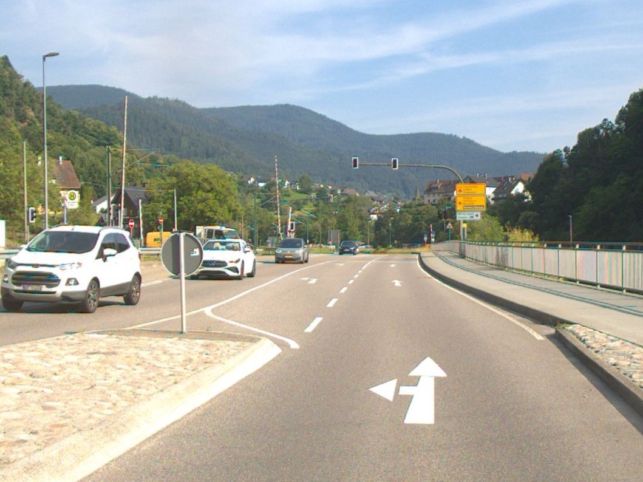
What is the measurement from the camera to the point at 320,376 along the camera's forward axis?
10712mm

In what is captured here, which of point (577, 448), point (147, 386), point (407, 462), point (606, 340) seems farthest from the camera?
point (606, 340)

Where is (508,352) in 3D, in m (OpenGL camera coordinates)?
(2.55, -1.45, -13.30)

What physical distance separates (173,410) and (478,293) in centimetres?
2048

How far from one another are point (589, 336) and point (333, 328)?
4.55m

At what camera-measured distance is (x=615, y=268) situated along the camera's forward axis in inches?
977

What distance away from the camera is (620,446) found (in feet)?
24.0

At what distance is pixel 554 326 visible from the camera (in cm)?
1720

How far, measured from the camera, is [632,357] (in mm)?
11504

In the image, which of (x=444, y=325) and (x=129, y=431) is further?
(x=444, y=325)

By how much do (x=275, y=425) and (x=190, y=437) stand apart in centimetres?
87

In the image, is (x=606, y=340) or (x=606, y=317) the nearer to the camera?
(x=606, y=340)

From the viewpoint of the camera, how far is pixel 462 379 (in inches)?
426

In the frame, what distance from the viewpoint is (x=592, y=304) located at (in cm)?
1999

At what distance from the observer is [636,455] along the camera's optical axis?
7013 mm

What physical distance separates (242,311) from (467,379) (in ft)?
31.7

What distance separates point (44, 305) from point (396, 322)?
24.6 ft

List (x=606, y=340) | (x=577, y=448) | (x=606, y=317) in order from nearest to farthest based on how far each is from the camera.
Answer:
(x=577, y=448), (x=606, y=340), (x=606, y=317)

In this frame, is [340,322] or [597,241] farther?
[597,241]

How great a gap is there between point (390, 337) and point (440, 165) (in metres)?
58.7

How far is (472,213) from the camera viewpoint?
2860 inches

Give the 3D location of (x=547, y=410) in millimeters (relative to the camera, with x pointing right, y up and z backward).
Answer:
(2076, -1483, -8951)

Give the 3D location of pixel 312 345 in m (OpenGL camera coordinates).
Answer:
(-0.13, -1.43, -14.13)
